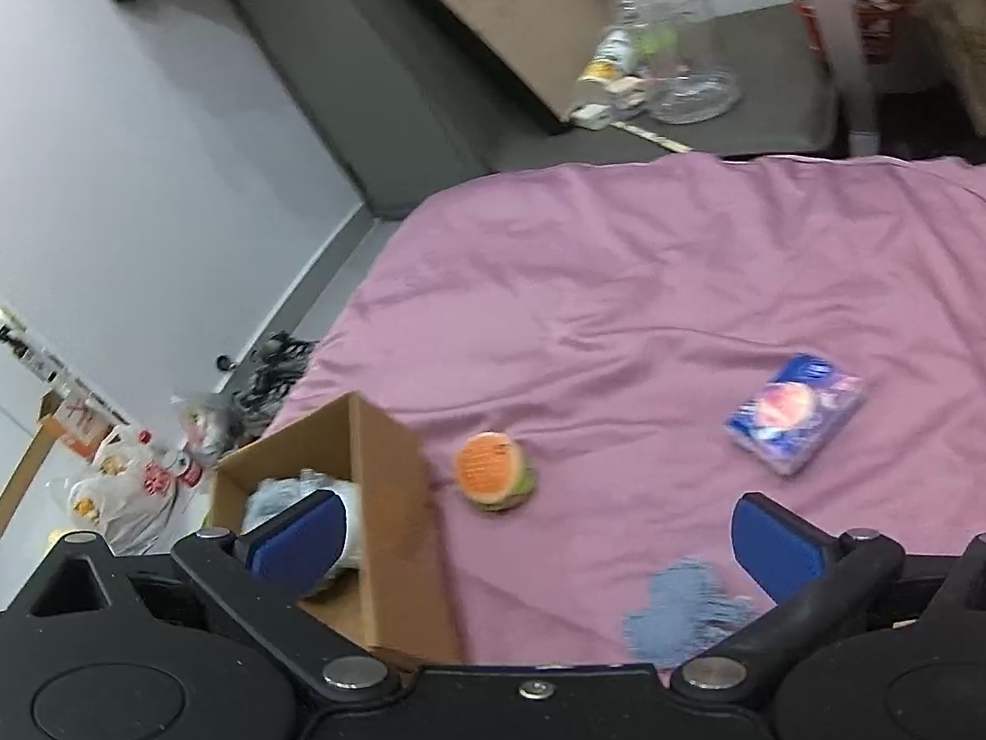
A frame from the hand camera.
Would swinging the camera left bring the blue tissue pack closer to the middle of the image?
Answer:
no
If a pan meant to centre the blue fuzzy cloth at <683, 608> went the right way but far too far, which edge of the view would the blue fuzzy cloth at <683, 608> drift toward, left or right?
Answer:
left
Which way, left or right, should the view swing so the shot moves off the burger-shaped plush and onto the blue tissue pack?
Answer:
right
